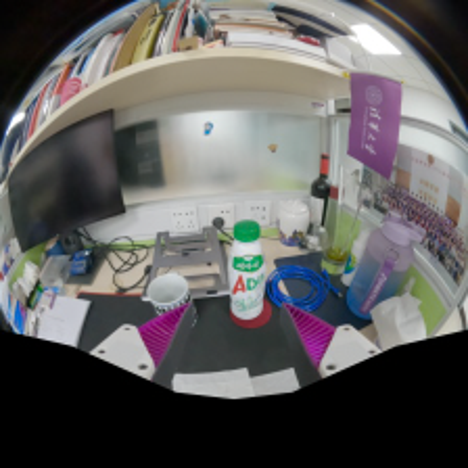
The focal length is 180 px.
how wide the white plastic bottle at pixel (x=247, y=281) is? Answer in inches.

2.1

